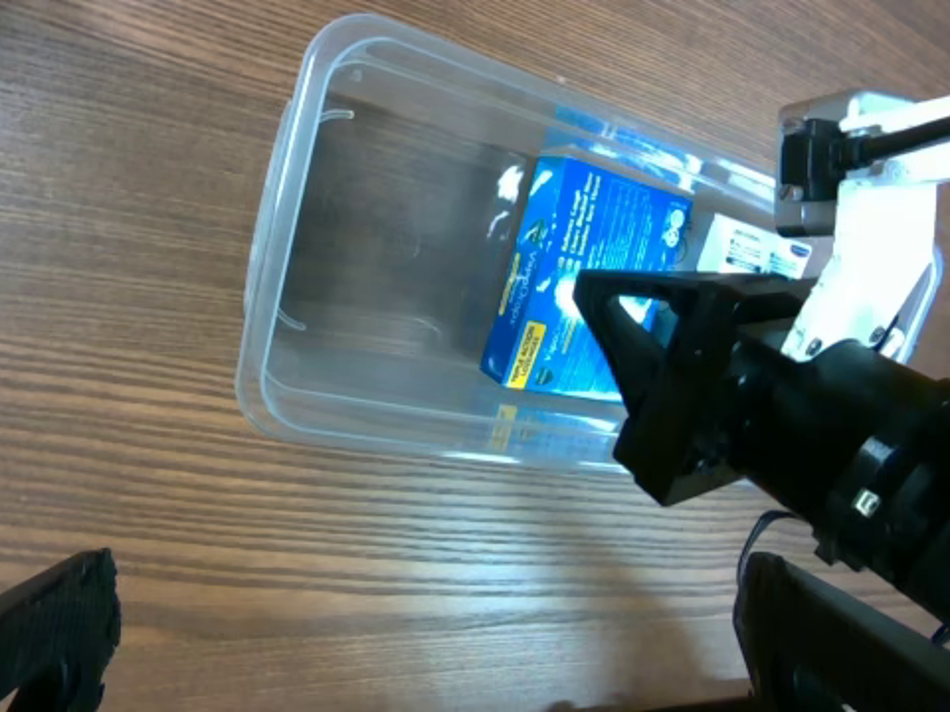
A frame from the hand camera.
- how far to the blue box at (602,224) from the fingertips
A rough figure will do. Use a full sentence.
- The distance from the fingertips to the blue box is 250 millimetres.
